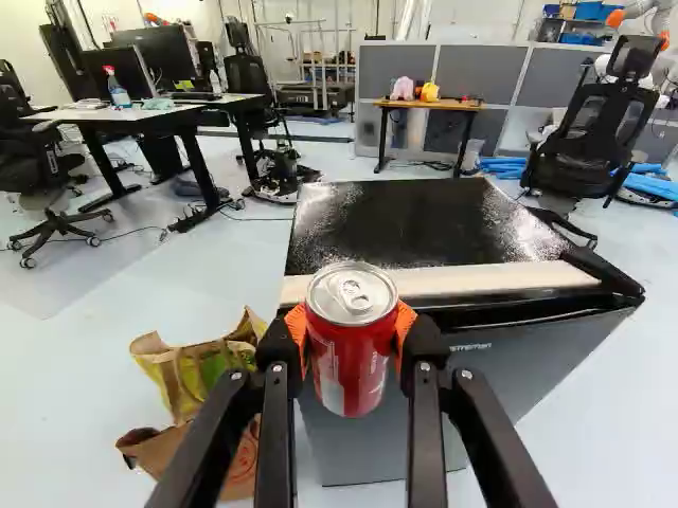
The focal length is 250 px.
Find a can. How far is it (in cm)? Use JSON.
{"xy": [350, 365], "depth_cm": 15.1}
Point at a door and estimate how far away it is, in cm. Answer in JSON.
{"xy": [509, 365], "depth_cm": 37.5}
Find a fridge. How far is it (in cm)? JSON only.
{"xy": [397, 227], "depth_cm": 44.7}
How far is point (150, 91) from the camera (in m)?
1.630
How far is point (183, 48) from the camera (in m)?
1.696
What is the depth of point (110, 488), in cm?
74.3
